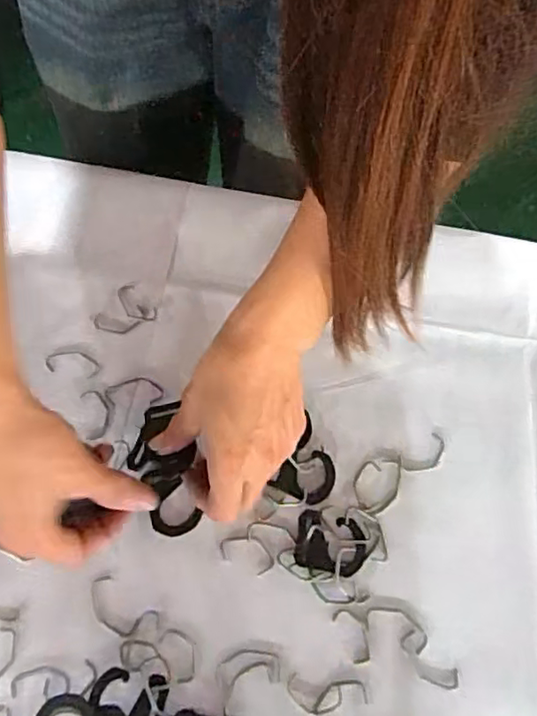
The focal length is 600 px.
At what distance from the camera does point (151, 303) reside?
0.437 m

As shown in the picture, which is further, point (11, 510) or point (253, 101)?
point (253, 101)

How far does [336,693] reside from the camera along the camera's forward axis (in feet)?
1.253

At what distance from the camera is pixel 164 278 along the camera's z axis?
0.447m

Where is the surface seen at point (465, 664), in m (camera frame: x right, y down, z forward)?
(0.117, 0.179, 0.392)

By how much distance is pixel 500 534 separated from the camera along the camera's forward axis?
0.415 metres

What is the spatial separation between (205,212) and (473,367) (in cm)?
23.0

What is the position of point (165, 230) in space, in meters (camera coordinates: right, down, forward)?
(-0.080, -0.100, 0.456)

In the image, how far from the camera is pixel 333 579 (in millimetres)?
395

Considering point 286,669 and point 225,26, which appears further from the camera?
point 225,26

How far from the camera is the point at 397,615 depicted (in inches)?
15.62

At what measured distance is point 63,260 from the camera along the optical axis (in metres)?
0.439

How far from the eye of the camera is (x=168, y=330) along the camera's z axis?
0.435 meters

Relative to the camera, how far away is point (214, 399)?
338mm

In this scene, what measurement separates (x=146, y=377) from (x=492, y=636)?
0.889 ft

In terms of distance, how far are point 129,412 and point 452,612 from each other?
0.239 m

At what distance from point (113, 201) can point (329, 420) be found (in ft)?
0.769

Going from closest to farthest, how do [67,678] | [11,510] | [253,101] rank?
[11,510] < [67,678] < [253,101]

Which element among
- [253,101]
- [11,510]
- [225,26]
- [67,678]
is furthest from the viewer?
[253,101]

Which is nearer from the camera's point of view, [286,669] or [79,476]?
[79,476]

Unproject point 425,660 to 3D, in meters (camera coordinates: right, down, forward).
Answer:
(0.092, 0.177, 0.391)

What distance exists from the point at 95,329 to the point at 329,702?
27.5cm
